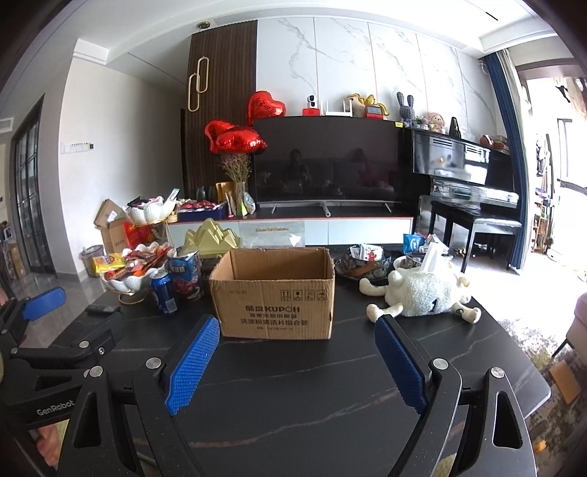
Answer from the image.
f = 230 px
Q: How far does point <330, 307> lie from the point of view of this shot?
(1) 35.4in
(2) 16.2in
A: 2
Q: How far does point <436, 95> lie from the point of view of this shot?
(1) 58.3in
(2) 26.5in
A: 1
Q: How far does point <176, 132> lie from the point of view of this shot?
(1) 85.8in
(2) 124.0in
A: 2
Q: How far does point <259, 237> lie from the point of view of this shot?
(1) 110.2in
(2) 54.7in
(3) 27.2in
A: 3
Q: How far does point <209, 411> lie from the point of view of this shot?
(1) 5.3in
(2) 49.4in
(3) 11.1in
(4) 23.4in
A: 3
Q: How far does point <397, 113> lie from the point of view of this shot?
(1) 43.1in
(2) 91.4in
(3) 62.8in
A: 3
